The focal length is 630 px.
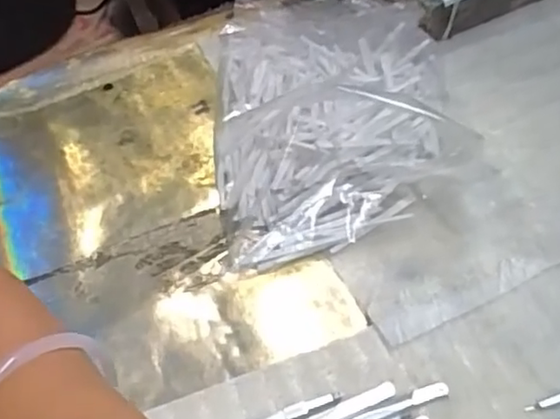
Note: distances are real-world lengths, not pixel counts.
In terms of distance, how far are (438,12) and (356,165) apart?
0.577ft

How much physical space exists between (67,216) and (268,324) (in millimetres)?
158

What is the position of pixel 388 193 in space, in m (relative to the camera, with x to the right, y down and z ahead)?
(0.071, -0.011, 0.409)

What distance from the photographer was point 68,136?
468 millimetres

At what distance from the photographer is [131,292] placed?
390 mm

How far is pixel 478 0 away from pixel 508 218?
0.665 ft

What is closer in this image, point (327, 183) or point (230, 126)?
point (327, 183)

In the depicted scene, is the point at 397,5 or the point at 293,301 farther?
the point at 397,5

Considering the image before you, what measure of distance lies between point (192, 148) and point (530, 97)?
0.846 feet

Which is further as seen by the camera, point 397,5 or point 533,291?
point 397,5

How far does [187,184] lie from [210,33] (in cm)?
16.3

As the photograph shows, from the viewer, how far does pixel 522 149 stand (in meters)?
0.444

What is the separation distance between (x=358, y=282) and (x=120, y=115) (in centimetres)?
23.2

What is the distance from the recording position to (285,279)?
392 millimetres

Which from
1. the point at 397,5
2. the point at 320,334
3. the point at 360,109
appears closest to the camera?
the point at 320,334

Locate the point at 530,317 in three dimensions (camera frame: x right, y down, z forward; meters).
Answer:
(0.146, 0.063, 0.366)

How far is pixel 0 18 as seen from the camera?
0.792 meters

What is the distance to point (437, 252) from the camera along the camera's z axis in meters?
0.391

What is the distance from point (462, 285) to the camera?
0.377m

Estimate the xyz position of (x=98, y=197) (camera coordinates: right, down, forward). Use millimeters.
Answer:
(-126, -8, 435)

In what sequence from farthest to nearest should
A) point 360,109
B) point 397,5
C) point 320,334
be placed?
point 397,5 > point 360,109 > point 320,334

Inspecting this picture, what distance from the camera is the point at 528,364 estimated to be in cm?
34.8

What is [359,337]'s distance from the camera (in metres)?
0.363
